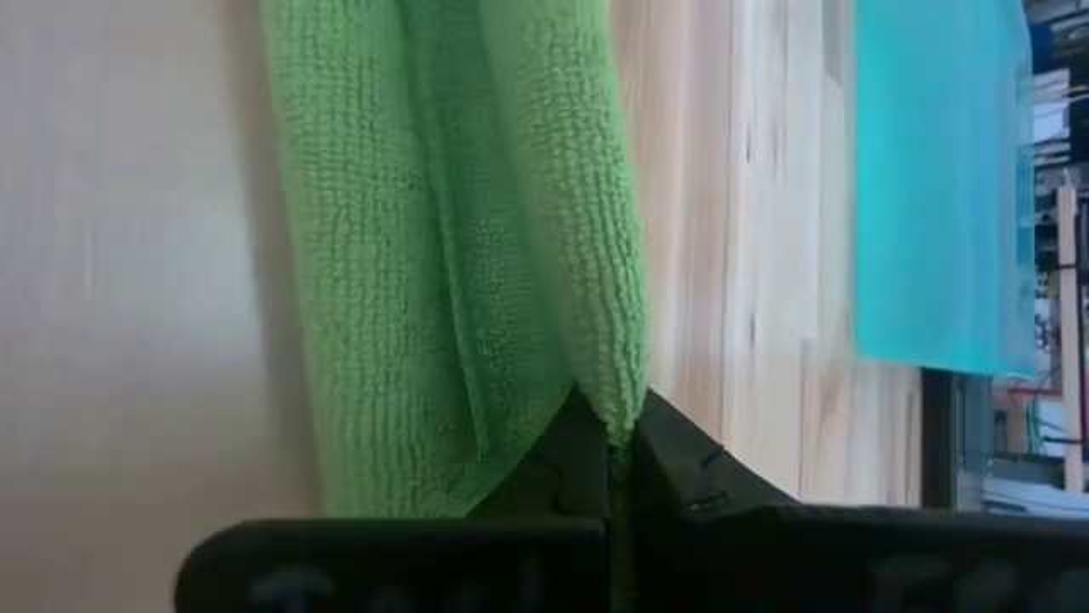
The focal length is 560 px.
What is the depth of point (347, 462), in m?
0.109
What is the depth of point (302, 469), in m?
0.108
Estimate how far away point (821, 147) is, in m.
0.293
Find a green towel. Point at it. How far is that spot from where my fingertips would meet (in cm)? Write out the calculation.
Where the fingertips would meet: at (602, 403), depth: about 10.9 cm
Green towel: at (448, 96), depth: about 12.3 cm
Forward = object depth - fingertip depth = 12.3 - 10.9 = 1.4 cm
Right of the fingertips: about -3.3 cm
Down from the fingertips: about -6.6 cm
Straight-line distance = sqrt(forward^2 + right^2 + down^2) = sqrt(1.4^2 + (-3.3)^2 + (-6.6)^2) = 7.5 cm
